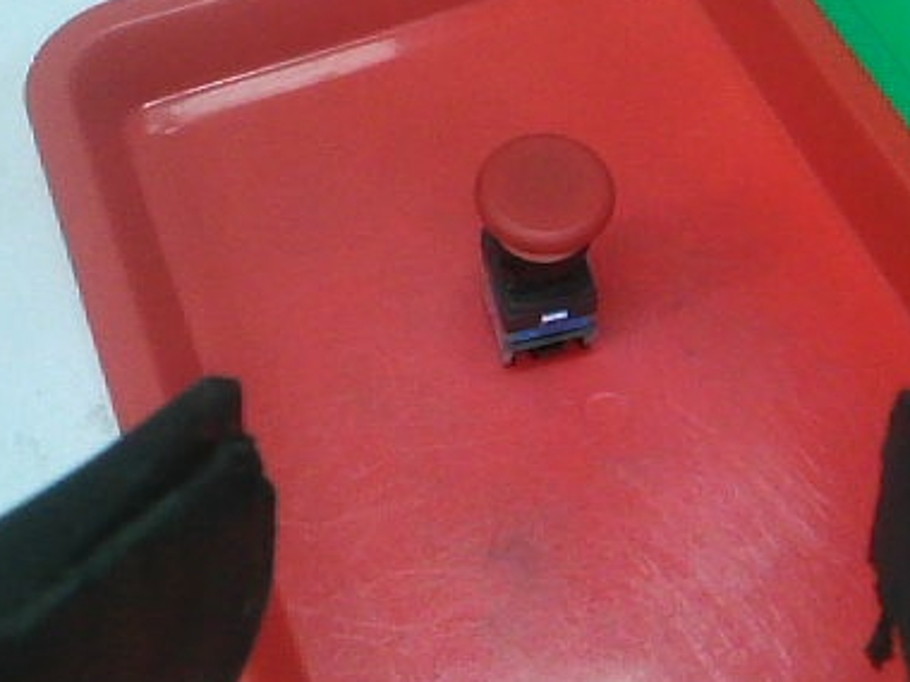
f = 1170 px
A gripper closing on the red button needs an opening of about 3.7 centimetres.
A string stretched from the red button at column 542, row 187 to the red tray at column 573, row 599 would measure 11.6 centimetres.
The scene depth at the red button is 31.5 centimetres.
